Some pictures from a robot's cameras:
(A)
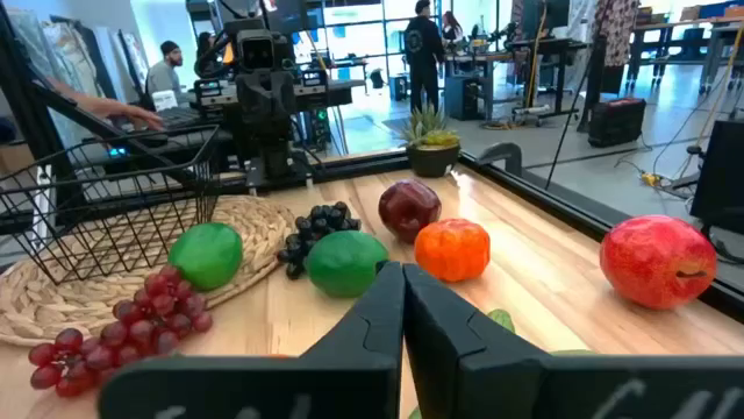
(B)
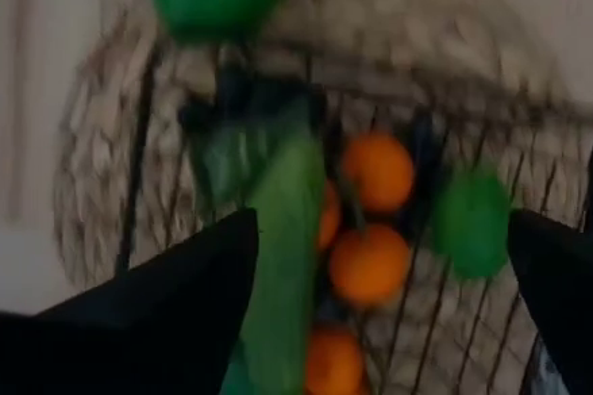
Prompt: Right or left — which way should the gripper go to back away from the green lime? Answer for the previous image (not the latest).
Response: right

